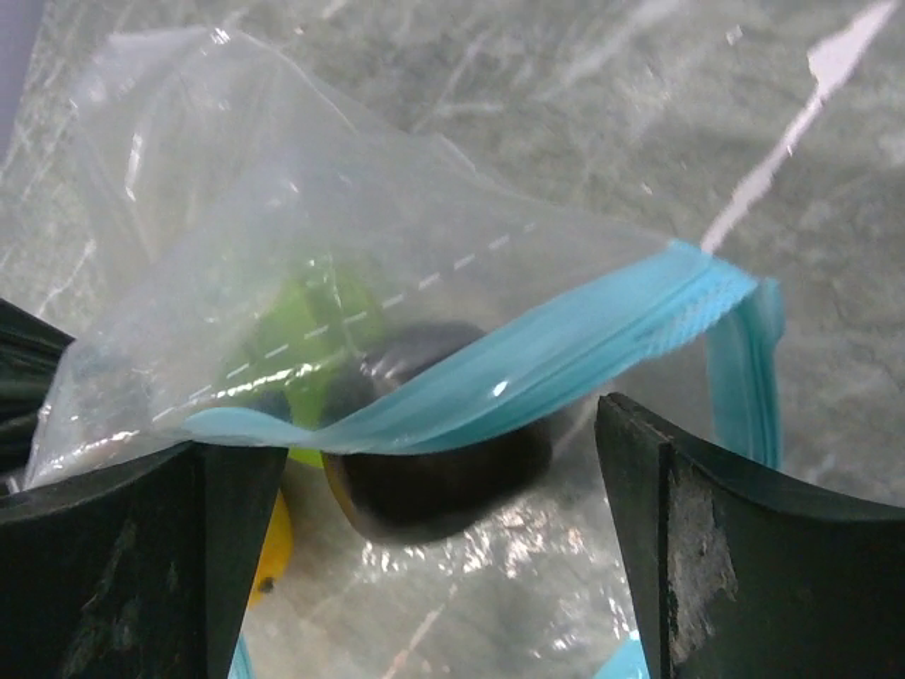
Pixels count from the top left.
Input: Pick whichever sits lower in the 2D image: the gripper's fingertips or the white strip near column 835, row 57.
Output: The gripper's fingertips are lower in the 2D image.
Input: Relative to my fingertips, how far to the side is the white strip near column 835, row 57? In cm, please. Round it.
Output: Best guess: 9 centimeters right.
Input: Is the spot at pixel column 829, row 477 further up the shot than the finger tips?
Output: No.
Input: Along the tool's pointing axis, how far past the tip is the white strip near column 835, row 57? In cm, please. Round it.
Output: 6 centimeters in the pointing direction.
